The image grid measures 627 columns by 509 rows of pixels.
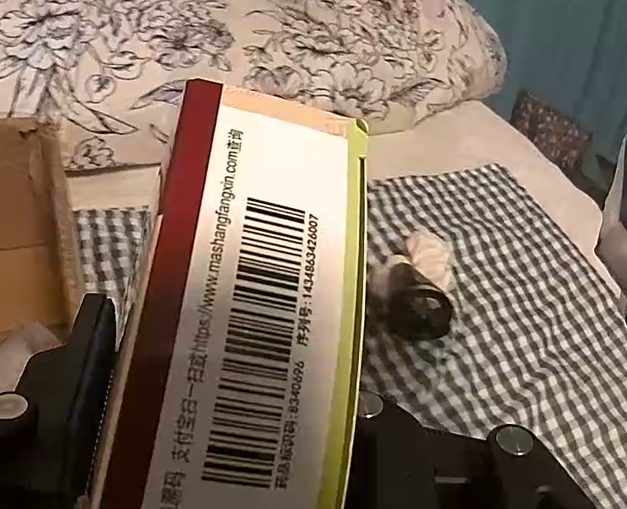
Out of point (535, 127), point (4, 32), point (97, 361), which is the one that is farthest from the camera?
point (535, 127)

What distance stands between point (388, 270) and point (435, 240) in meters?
0.060

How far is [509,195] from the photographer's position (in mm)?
667

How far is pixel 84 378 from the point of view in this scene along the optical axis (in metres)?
0.080

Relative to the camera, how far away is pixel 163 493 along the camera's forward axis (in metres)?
0.065

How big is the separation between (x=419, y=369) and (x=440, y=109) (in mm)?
492

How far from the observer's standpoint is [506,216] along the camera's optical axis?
639 millimetres

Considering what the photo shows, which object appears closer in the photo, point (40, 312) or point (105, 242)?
point (40, 312)

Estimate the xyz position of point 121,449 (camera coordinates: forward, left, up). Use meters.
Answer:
(0.066, 0.025, -0.028)

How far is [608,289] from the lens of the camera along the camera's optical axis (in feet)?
1.833

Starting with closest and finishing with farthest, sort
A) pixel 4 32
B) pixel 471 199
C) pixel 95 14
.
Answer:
1. pixel 4 32
2. pixel 95 14
3. pixel 471 199

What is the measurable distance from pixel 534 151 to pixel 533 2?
1.186 meters

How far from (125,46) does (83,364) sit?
21.61 inches

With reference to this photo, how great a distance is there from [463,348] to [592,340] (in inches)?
6.68

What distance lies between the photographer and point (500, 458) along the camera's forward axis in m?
0.075

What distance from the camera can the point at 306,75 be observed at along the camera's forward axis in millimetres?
650

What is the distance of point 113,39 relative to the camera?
53.0 centimetres

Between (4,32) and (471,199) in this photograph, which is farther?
(471,199)

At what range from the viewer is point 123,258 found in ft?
1.551

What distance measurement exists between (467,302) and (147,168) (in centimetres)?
40.2

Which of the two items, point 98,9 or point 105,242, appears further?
point 98,9

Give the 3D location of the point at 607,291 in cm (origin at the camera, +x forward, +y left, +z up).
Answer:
(55.6, -35.9, -5.6)

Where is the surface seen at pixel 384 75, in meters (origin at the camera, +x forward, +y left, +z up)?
(0.713, -0.110, 0.250)
